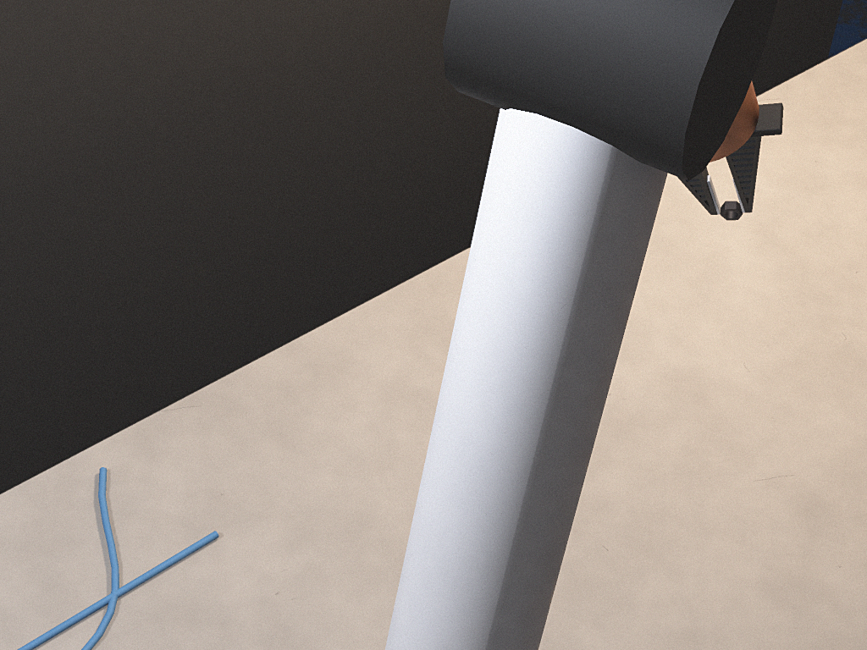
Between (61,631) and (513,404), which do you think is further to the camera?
(61,631)

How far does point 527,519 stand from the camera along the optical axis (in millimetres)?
990

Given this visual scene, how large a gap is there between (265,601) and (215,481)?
114 millimetres

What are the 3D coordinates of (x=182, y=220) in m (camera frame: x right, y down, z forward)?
(-0.226, -0.094, 1.796)

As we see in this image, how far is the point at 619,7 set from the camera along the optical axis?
82.7cm

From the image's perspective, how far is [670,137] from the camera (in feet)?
2.747

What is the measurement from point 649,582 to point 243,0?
24.05 inches

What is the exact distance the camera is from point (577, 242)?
0.898m

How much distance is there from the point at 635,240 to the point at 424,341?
0.663 m

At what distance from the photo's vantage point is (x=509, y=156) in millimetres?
897

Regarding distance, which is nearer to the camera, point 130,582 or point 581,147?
point 581,147

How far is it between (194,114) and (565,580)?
0.563m

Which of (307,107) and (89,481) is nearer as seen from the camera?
(89,481)

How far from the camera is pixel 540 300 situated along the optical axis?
36.07 inches

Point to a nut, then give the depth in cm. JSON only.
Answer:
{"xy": [731, 210], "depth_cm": 131.1}

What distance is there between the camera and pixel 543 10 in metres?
0.838

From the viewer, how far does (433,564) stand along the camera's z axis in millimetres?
1020

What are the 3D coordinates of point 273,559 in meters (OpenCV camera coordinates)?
(-0.113, 0.166, 1.407)
